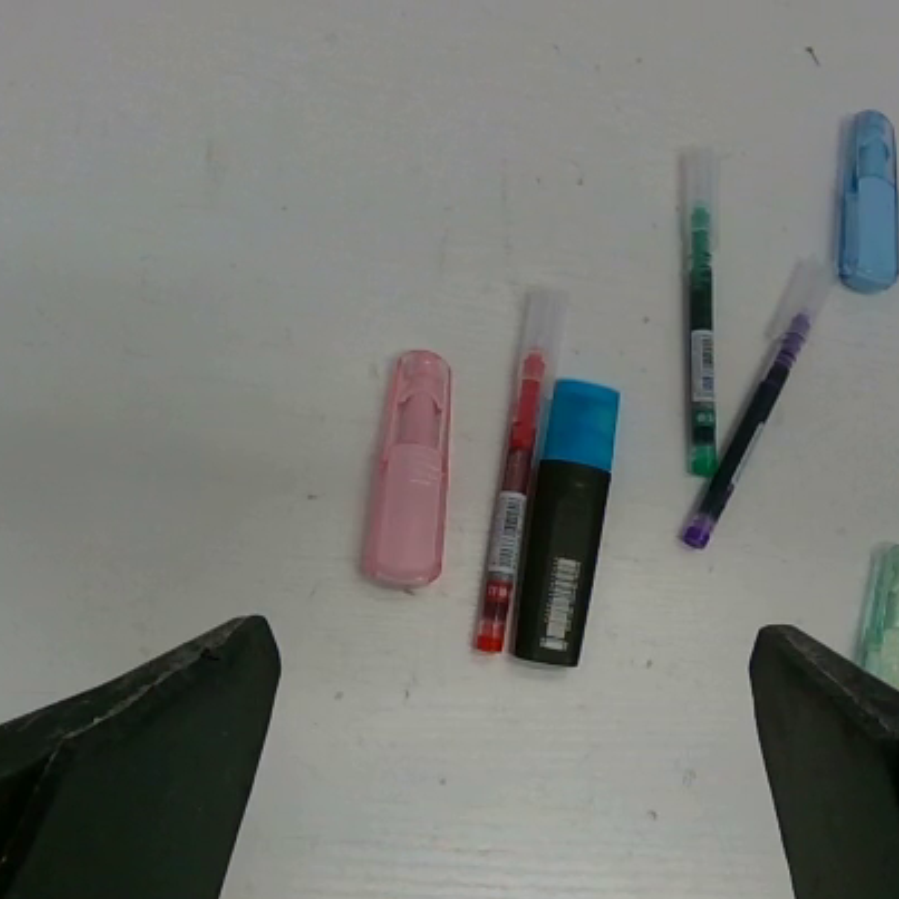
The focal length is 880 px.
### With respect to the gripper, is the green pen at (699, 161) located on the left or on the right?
right

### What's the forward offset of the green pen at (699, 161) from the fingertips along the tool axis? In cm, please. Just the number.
28.1

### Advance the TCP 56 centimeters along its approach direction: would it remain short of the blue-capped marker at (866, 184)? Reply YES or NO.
NO

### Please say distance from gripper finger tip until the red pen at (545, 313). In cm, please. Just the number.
22.0

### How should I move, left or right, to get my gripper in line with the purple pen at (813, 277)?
right

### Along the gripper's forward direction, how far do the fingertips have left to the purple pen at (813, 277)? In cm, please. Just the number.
25.0

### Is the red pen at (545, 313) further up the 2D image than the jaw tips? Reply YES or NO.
YES

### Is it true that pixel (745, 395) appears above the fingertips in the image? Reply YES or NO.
YES

